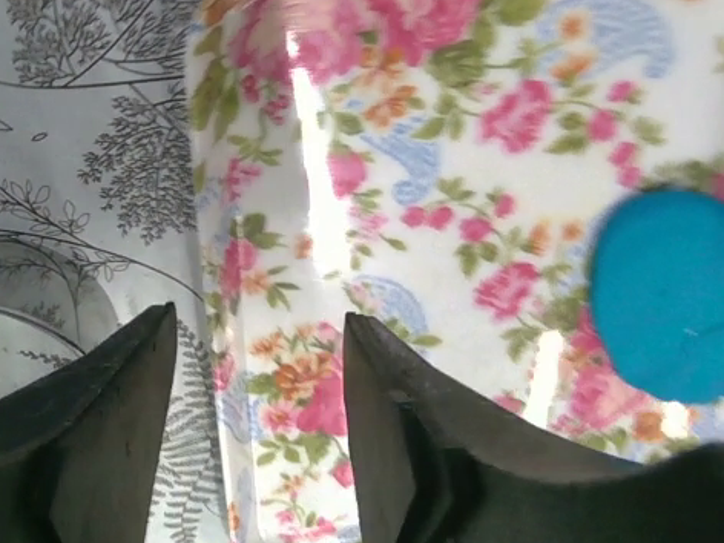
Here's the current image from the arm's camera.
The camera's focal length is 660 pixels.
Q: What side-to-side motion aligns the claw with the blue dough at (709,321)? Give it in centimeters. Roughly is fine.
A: right by 14 cm
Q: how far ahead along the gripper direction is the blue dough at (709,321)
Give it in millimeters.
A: 34 mm
